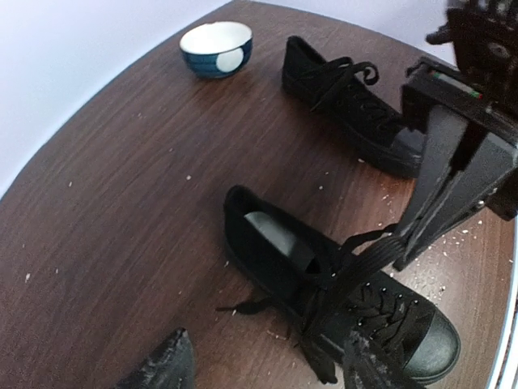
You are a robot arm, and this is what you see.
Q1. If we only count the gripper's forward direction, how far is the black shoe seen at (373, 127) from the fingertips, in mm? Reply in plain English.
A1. The approach depth from the fingertips to the black shoe seen at (373, 127) is about 237 millimetres.

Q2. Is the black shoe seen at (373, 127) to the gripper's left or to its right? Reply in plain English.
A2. Compared with the jaws, the black shoe seen at (373, 127) is off to the right.

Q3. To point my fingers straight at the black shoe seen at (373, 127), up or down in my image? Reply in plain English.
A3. For pointing at the black shoe seen at (373, 127), the required shift in the wrist image is up.

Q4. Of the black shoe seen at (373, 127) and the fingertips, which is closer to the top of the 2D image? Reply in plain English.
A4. The black shoe seen at (373, 127) is closer to the top edge than the fingertips.

